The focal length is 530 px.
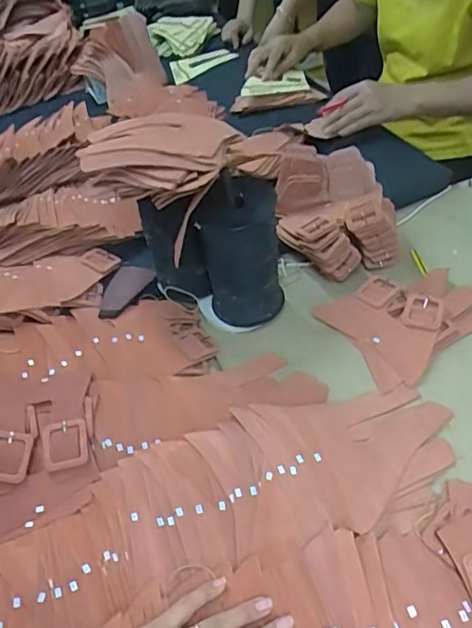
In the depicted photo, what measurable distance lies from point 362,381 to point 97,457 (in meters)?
0.316

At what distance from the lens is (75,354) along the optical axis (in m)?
0.670

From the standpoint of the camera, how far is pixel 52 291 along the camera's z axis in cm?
72.5

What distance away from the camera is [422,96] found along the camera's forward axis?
0.930 m

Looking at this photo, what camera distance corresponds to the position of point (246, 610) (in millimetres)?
426

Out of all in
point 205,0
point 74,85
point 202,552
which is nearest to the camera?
point 202,552

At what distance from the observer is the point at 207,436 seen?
0.558m

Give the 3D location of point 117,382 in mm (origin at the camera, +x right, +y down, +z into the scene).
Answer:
(-141, 82, 633)

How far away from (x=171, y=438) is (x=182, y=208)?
0.257m

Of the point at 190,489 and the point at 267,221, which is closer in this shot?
the point at 190,489

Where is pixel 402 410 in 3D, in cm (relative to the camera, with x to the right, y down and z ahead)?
(18.6, 10.8, 59.3)

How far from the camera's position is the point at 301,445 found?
540 mm

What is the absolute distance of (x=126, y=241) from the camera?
807mm

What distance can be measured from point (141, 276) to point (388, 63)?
77.9 centimetres

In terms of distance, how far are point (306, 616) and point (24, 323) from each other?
0.496m

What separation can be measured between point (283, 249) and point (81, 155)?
0.317 meters

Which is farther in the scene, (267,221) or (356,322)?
(356,322)

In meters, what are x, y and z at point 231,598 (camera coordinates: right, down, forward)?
(-0.004, 0.240, 0.446)

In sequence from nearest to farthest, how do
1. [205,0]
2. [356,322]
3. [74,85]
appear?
[356,322] < [74,85] < [205,0]

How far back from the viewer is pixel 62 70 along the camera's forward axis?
1.269 metres

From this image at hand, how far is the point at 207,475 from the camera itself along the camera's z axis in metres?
0.519

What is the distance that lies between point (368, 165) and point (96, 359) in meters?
0.471
